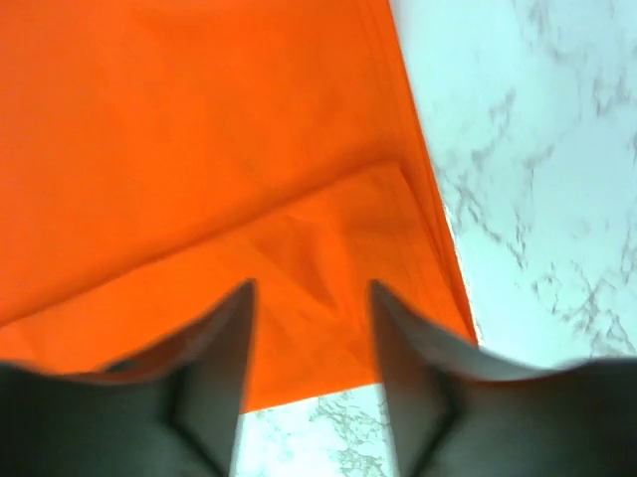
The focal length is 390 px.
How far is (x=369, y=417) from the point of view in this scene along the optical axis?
0.238 metres

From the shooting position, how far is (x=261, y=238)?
0.763ft

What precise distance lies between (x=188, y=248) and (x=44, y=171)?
0.378 ft

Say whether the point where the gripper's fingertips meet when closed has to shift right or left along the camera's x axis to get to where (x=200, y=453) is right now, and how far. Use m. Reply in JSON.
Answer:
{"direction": "left", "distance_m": 0.022}

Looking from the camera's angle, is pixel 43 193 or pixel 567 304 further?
pixel 43 193

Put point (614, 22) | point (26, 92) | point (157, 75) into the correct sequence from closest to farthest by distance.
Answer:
point (614, 22), point (157, 75), point (26, 92)

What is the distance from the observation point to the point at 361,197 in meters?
0.217

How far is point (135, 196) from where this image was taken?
24.4 centimetres

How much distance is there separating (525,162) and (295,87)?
13.1 cm

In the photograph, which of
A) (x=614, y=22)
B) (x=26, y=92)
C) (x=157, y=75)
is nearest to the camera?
(x=614, y=22)

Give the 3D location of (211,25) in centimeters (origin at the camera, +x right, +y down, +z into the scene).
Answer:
(-6.0, -12.3, 22.1)

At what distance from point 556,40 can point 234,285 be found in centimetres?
22.0

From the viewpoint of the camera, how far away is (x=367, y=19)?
0.677 ft

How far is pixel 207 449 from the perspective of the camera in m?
0.084

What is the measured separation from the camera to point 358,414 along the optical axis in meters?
0.239

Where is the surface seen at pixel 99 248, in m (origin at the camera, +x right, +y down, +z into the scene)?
(-0.143, 0.006, 0.253)

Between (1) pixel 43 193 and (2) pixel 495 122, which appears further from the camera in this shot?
(1) pixel 43 193

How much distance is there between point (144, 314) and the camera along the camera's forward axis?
25.4 cm

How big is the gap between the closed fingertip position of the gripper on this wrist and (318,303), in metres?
0.085

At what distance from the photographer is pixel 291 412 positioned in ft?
0.814

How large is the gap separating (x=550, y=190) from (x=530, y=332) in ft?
0.257

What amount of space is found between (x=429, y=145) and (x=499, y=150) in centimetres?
3.6

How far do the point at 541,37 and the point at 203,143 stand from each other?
191 millimetres

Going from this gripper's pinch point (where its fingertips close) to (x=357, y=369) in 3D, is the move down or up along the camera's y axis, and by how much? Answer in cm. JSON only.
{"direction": "down", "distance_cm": 5.7}

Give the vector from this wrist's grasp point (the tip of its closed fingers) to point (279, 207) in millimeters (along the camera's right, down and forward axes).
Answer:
(-20, -40, 79)

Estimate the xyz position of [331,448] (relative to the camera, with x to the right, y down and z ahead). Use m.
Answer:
(0.010, 0.133, 0.246)

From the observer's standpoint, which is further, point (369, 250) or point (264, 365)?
point (264, 365)
